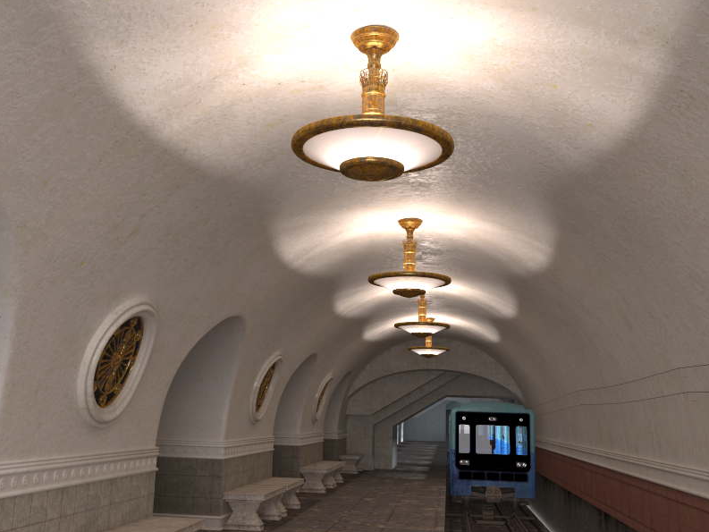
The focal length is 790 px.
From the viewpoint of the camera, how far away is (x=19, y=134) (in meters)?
4.47

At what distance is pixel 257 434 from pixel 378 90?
9.45 m

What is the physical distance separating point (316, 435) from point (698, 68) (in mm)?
16244

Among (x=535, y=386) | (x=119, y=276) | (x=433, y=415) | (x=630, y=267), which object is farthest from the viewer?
(x=433, y=415)

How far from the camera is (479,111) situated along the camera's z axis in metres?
6.08

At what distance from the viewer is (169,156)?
230 inches

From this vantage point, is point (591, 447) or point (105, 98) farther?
point (591, 447)

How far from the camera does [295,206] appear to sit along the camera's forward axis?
824cm

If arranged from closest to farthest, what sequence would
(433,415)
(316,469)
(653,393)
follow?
(653,393) → (316,469) → (433,415)

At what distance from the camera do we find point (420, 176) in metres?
7.97

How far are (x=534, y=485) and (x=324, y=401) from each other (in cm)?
591

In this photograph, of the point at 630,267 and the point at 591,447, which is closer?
the point at 630,267

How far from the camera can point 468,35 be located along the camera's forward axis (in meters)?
4.92

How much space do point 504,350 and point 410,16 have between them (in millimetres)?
15952

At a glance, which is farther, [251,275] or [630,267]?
[251,275]

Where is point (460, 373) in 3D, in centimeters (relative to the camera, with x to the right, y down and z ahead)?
(333, 339, 2512)

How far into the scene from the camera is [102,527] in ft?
24.1

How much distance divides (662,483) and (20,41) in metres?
7.98

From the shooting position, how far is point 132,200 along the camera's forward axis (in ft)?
19.7

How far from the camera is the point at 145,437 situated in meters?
8.37

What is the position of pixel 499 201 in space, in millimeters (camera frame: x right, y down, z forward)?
(1503, -669, 8260)

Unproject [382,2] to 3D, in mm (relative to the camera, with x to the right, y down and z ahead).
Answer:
(162, -1548, 4648)

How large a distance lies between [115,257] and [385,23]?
297cm
